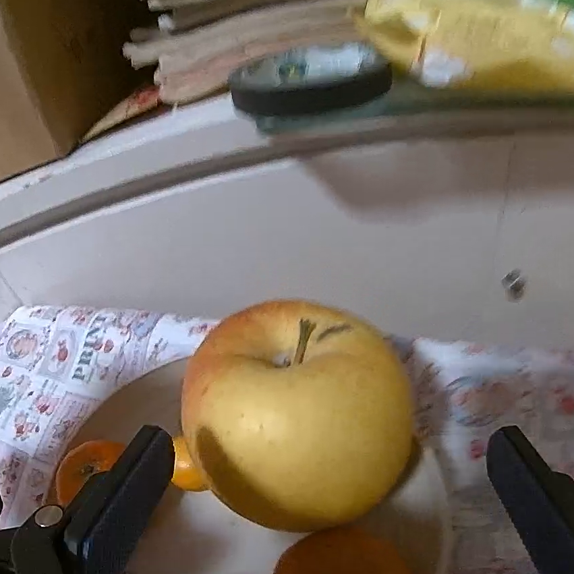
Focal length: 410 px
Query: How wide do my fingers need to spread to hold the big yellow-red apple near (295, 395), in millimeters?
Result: 84 millimeters
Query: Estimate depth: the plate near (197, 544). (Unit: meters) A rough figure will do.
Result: I'd say 0.17 meters.
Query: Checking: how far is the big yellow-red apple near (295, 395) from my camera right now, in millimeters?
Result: 129 millimeters.
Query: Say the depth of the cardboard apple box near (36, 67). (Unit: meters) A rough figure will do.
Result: 0.19 meters, roughly.
